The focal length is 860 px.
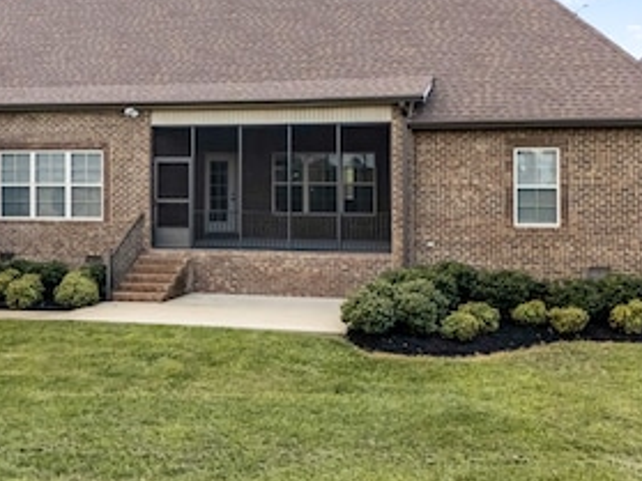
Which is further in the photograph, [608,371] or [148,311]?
[148,311]

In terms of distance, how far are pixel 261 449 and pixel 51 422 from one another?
2.70 m

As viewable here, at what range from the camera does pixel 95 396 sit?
11.2 m

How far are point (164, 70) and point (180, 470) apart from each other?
12010 millimetres

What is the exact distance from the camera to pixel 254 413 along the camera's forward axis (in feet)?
35.1

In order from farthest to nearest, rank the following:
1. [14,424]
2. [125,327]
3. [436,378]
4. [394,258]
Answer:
[394,258] → [125,327] → [436,378] → [14,424]

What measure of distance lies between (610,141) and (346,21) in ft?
21.0

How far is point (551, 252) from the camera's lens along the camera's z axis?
16876mm

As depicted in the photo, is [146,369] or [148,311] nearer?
[146,369]

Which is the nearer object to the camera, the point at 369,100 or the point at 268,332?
the point at 268,332

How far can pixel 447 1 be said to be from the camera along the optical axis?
1959cm

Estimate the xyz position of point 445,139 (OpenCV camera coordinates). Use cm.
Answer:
(241, -201, 1714)

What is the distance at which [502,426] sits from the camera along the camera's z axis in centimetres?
1043

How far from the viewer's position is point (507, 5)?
19.2 meters

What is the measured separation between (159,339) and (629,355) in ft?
23.3

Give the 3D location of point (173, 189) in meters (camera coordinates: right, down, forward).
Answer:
(-3.68, -1.26, 21.06)

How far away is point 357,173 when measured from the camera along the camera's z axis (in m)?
20.5

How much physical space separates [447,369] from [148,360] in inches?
171

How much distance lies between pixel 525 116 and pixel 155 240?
8.18 meters

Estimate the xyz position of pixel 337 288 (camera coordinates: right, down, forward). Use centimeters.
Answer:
(29, 96, 1757)

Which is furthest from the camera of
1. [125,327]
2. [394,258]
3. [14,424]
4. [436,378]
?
[394,258]

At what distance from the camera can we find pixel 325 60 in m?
18.7

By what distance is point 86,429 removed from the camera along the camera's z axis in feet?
33.1
